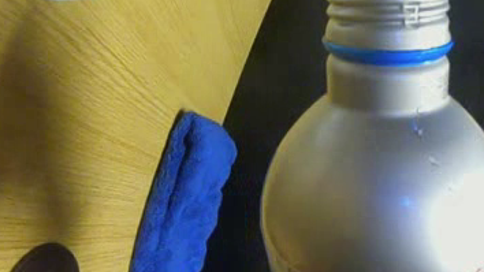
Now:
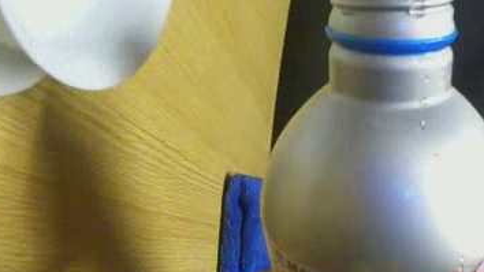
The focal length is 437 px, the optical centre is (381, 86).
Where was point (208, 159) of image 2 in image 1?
[165, 90]
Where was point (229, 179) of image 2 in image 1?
[181, 115]
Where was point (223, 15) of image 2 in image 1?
out of view
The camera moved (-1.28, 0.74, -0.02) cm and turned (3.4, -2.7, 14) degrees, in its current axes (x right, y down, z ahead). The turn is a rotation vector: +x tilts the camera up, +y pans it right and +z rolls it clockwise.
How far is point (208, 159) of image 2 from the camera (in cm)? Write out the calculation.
Same point in image 1: (165, 90)
Lens distortion: too large to triangulate
Estimated depth ~ 29.6 cm
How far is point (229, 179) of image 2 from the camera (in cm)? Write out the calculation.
Same point in image 1: (181, 115)
Lens distortion: too large to triangulate
Estimated depth ~ 33.7 cm
